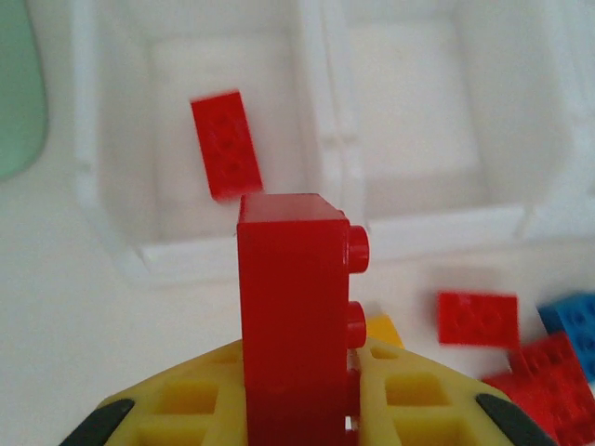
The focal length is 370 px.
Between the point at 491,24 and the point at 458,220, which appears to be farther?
the point at 491,24

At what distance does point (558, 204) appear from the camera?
0.195 metres

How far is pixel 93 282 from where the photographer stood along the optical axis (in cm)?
23.3

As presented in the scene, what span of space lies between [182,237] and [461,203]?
0.608ft

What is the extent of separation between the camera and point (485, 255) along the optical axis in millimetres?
243

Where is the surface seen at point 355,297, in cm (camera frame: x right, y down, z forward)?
(3.7, 4.9, 23.7)

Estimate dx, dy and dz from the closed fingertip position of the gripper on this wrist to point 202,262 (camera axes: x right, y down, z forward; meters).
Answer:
(-0.053, -0.013, 0.105)

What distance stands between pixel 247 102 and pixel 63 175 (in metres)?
0.132

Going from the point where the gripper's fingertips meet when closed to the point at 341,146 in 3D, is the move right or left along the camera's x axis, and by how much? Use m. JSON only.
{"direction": "right", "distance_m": 0.019}

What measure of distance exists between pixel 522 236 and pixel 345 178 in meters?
0.121

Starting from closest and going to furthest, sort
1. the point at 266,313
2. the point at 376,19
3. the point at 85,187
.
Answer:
1. the point at 266,313
2. the point at 85,187
3. the point at 376,19

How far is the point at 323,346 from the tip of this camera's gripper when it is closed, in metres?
0.033

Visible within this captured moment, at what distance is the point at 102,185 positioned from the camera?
0.549 ft

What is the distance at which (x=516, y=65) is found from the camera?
204mm

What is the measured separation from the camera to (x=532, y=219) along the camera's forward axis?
203 mm

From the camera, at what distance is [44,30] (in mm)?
253

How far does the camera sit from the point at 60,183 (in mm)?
240

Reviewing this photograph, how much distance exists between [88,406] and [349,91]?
238 mm

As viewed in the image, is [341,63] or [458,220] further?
[458,220]

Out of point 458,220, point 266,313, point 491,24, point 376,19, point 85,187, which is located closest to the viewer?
point 266,313

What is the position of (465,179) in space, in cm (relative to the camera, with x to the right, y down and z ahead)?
(11.3, -2.9, 24.6)

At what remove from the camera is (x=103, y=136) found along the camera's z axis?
172 millimetres

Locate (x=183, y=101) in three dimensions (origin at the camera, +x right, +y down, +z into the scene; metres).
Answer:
(-0.078, -0.082, 0.248)

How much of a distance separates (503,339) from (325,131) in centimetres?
16.2

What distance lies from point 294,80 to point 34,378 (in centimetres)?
25.3

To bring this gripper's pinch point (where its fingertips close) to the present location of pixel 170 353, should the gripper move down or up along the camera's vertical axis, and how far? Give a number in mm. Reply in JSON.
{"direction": "down", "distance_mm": 48}

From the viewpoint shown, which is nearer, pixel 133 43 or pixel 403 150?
pixel 133 43
